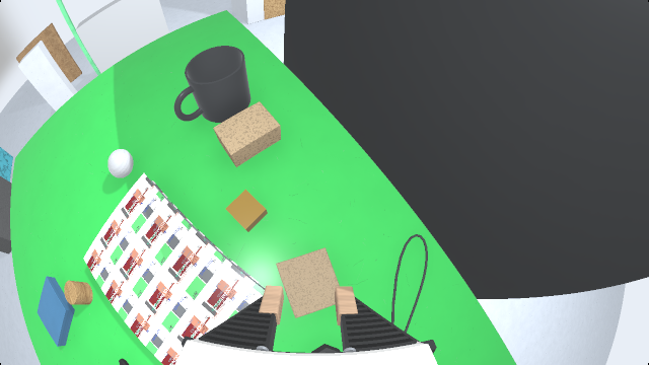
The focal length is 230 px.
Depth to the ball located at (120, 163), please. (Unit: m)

About 0.230 m

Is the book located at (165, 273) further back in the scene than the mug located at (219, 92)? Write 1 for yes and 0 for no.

0

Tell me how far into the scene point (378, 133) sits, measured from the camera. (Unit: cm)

About 57.8 cm

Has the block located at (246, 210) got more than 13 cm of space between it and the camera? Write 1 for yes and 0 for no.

1

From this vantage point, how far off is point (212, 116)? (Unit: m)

About 0.300 m

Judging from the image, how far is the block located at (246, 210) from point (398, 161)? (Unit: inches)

About 17.0 in

